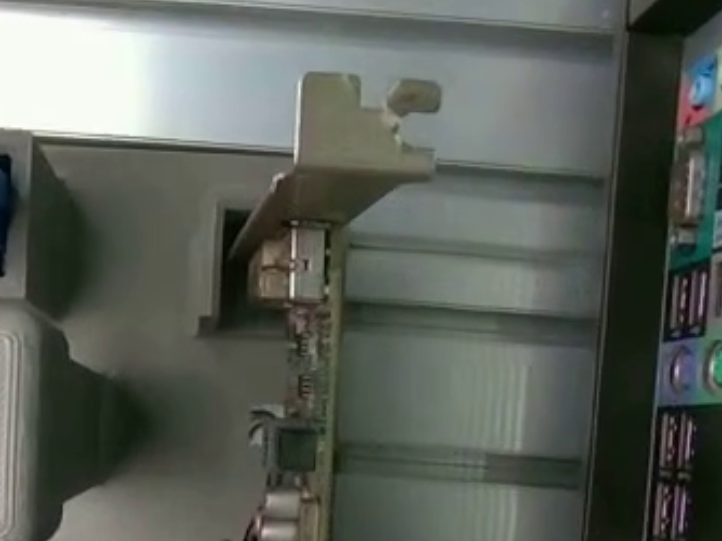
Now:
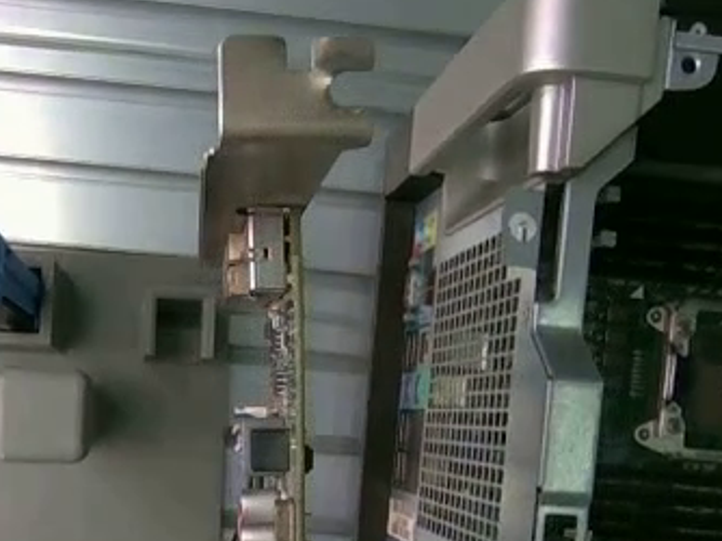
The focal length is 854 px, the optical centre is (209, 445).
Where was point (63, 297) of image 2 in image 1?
[56, 218]
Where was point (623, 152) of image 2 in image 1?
out of view
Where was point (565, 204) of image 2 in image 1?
out of view
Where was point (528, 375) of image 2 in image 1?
out of view
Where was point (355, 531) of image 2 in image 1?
out of view
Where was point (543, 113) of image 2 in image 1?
out of view
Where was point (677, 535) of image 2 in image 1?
out of view
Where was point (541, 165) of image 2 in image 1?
out of view
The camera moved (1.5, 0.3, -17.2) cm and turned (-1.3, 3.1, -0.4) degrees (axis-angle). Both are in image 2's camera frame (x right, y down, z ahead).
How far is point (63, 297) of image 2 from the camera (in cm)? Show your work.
In image 1: (56, 218)
Lens distortion: small
Without the rotation = (56, 218) rotated by (1.3, -3.1, 0.4) degrees = (8, 193)
Shift in y = 193 − 297 = -104 px
Pixels from centre = 193 − 445 = -252 px
Depth = (focal length × move down − pixels from centre × move ahead) / shift = (854 × 0.3 − (-252) × (-17.2)) / (-104) = (256.2 − 4334.4) / (-104) = -4078.2 / (-104) = 39.2 cm
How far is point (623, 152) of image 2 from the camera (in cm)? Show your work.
In image 1: out of view, so can't triangulate
Depth ≈ 26.1 cm
